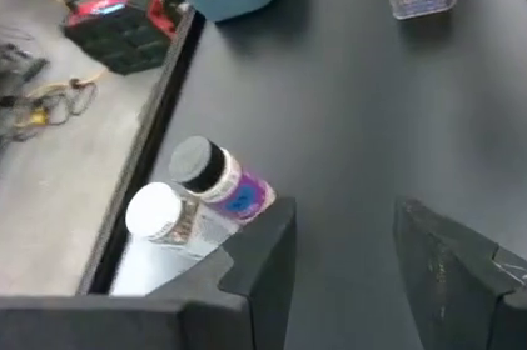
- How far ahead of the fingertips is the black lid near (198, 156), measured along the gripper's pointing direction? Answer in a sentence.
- The forward distance from the fingertips along the gripper's axis to the black lid near (198, 156) is 20.0 cm.
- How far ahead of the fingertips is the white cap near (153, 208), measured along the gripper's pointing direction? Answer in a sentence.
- The forward distance from the fingertips along the gripper's axis to the white cap near (153, 208) is 18.5 cm.
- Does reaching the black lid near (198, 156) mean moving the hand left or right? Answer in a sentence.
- Horizontally, the black lid near (198, 156) is offset from the gripper to the left.
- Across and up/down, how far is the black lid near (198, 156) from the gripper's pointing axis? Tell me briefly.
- Move the gripper 9.8 cm left and 6.6 cm down.
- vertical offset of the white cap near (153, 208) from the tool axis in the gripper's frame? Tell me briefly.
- Shift 10.3 cm down.
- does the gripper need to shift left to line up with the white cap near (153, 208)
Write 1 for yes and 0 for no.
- 1
